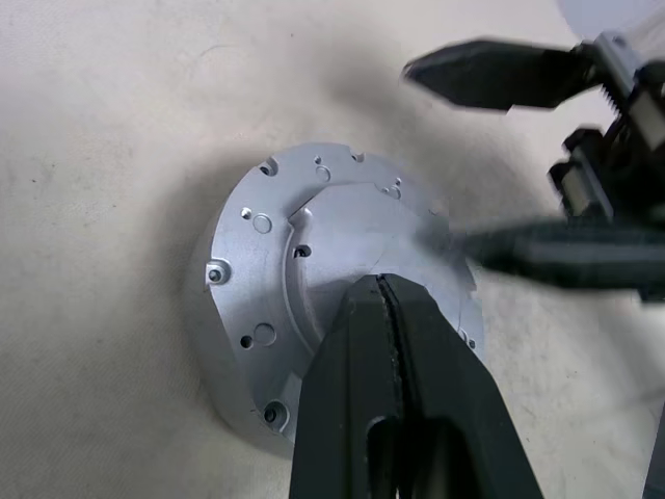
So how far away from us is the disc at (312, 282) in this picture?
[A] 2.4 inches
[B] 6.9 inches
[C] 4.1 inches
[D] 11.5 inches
[C] 4.1 inches
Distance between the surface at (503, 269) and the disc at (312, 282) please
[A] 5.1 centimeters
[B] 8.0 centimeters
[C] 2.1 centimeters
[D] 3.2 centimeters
[A] 5.1 centimeters
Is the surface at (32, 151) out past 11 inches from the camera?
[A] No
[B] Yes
[A] No
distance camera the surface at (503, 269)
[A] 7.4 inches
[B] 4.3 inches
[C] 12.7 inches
[B] 4.3 inches
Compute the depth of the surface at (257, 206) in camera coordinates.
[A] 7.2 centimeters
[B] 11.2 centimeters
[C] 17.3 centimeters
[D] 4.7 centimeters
[B] 11.2 centimeters
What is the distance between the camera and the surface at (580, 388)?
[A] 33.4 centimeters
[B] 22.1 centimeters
[B] 22.1 centimeters
